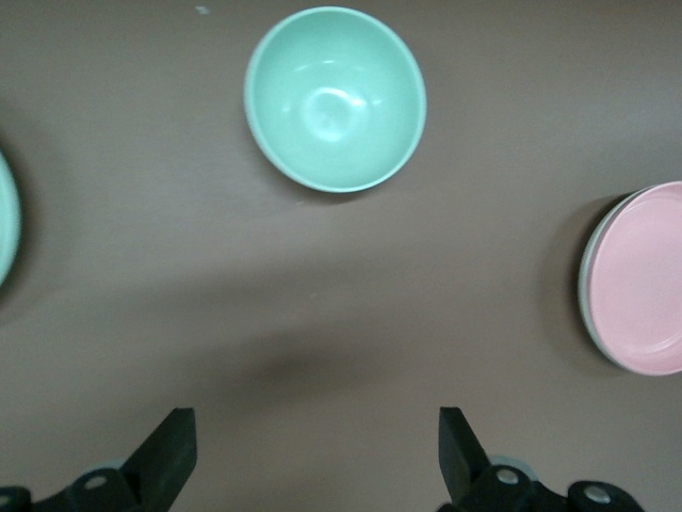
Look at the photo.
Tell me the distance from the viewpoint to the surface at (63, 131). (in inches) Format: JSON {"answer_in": 12.6}
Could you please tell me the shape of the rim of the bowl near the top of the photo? The bowl's rim is round.
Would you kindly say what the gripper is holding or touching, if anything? The gripper isn't holding or touching anything, as its black jaws are open and empty.
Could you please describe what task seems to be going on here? It looks like the robot may be about to pick up or stack dishes, though the photo doesn't show which.
